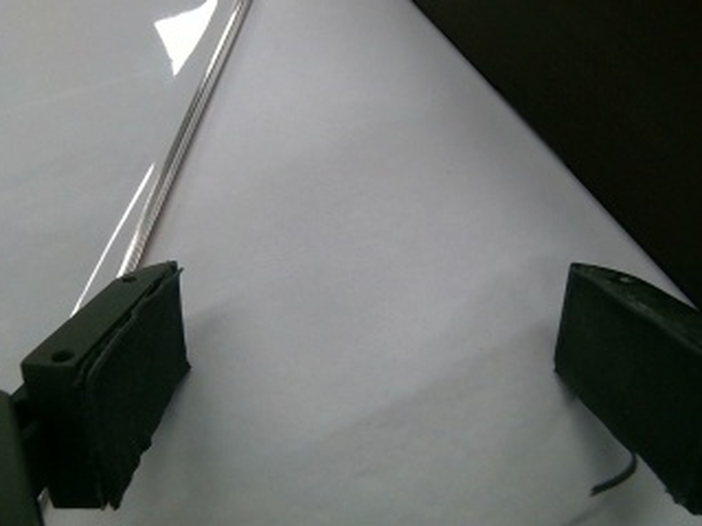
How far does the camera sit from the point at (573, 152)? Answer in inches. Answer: 4.8 in
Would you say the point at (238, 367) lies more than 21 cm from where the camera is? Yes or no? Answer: No
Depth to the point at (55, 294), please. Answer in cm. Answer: 10.7 cm
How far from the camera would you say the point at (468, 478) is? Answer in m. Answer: 0.092 m
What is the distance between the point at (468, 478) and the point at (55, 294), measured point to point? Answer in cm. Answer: 9.9 cm
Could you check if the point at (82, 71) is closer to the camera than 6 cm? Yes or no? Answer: No
